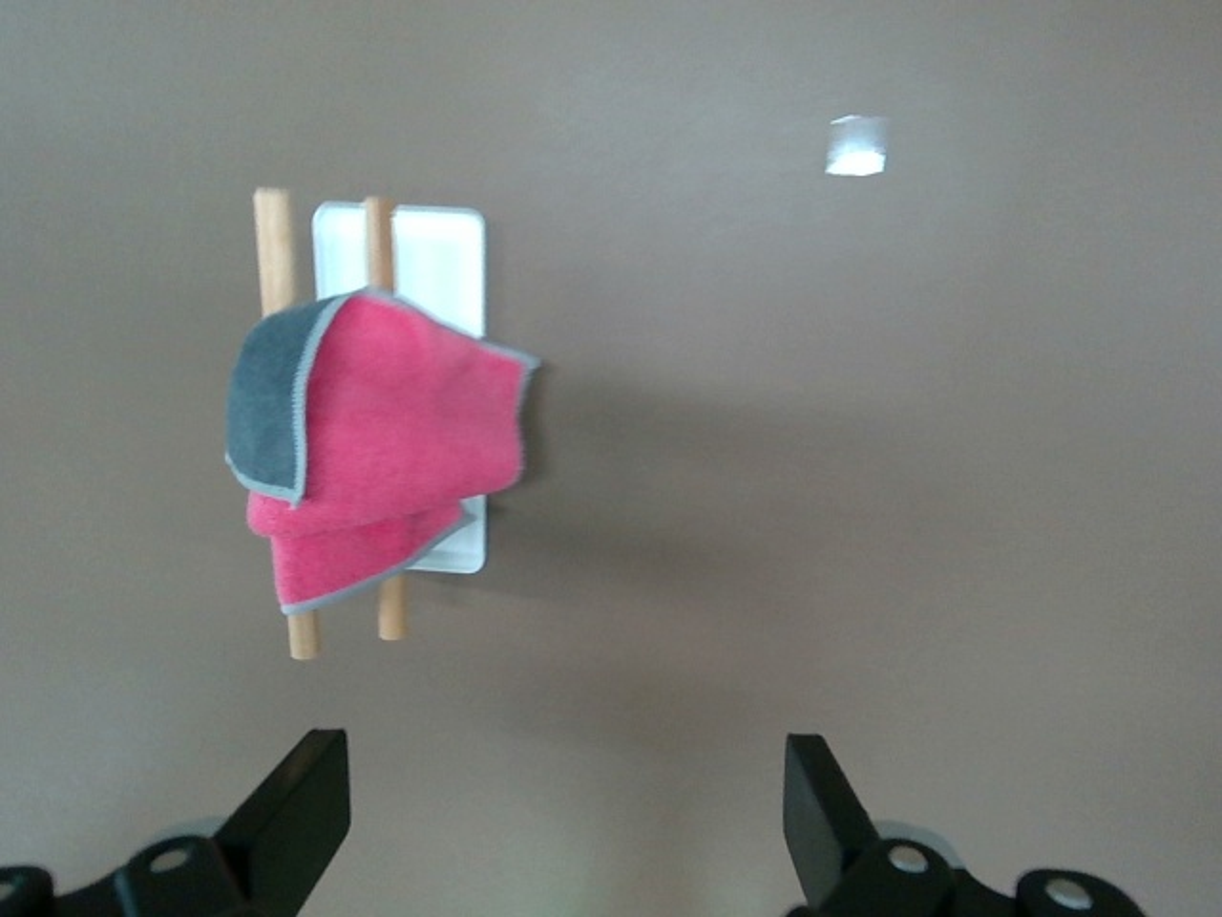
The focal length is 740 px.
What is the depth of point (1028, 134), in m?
0.424
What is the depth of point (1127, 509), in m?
0.481
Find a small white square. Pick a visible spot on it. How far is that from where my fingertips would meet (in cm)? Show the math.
Where the fingertips would meet: pixel (570, 746), depth ≈ 16.4 cm
Small white square: pixel (860, 138), depth ≈ 43.0 cm
Forward = object depth - fingertip depth = 43.0 - 16.4 = 26.6 cm
Right of the fingertips ≈ 15.2 cm
Down from the fingertips ≈ -25.4 cm
Distance = √(forward² + right² + down²) = √(26.6² + 15.2² + (-25.4)²) = 39.8 cm
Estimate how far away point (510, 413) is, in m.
0.436
